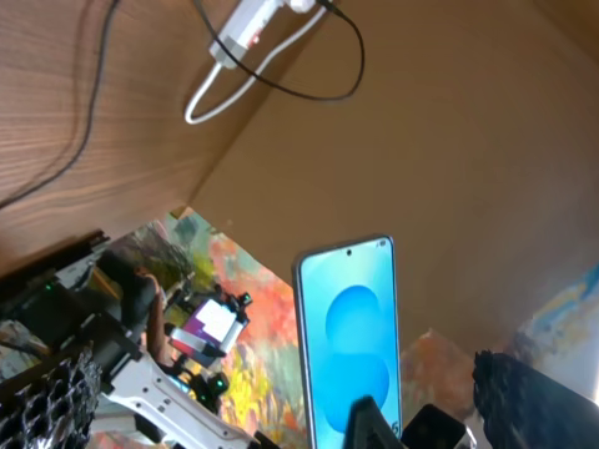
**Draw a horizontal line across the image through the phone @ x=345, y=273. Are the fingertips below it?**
Yes.

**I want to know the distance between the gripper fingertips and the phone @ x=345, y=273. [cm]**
~14.2 centimeters.

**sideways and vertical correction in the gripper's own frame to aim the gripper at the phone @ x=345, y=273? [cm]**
Right 3.0 centimeters, down 5.6 centimeters.

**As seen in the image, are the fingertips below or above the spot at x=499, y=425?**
Above.

